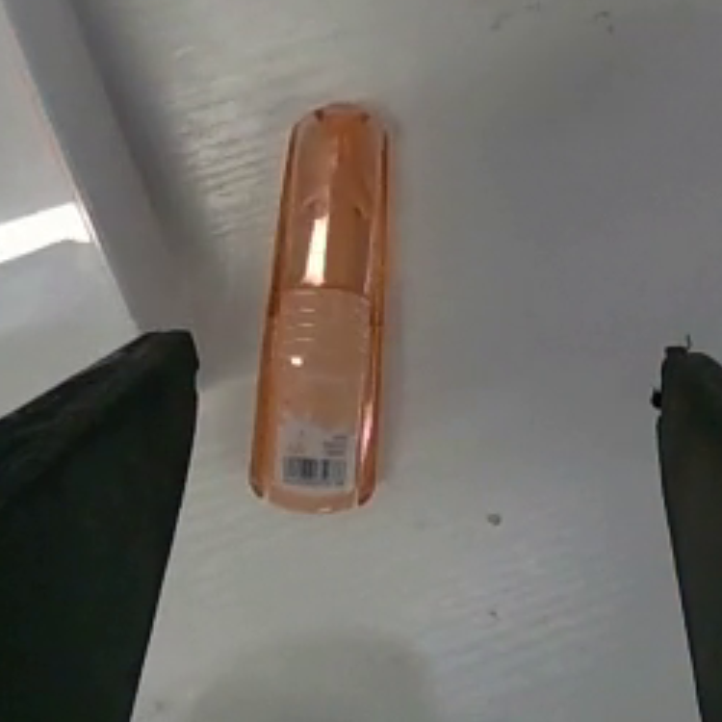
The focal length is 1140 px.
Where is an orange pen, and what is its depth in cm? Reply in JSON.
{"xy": [322, 353], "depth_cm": 23.8}
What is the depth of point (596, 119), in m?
0.24
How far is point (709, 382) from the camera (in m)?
0.12
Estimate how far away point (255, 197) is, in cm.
24.3
